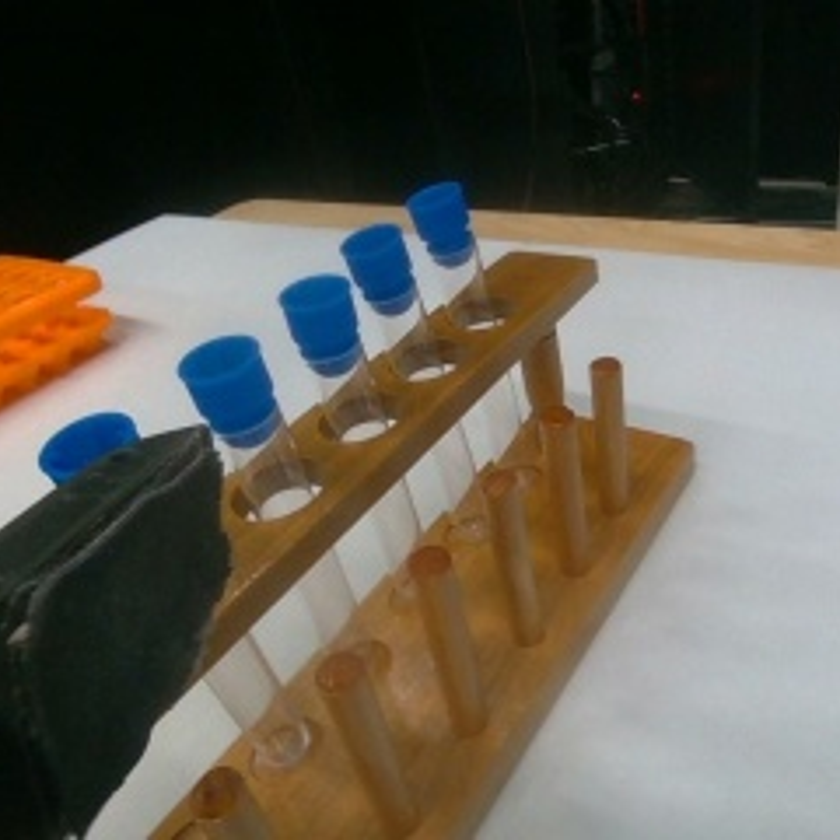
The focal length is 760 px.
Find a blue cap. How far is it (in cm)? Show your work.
Pixel: (376, 257)
Endpoints: (365, 227), (402, 314)
Size in pixels = √((402 - 365)² + (314 - 227)²) = 95 px
True size ≈ 2.4 cm
Depth = focal length · true size / size in pixels = 760 · 2.4 / 95 = 19.2 cm
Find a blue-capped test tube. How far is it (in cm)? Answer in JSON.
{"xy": [243, 680], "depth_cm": 17.1}
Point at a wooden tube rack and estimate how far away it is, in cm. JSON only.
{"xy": [453, 764], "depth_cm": 19.0}
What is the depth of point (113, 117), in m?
1.206
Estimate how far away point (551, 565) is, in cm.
24.1
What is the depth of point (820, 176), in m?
2.078
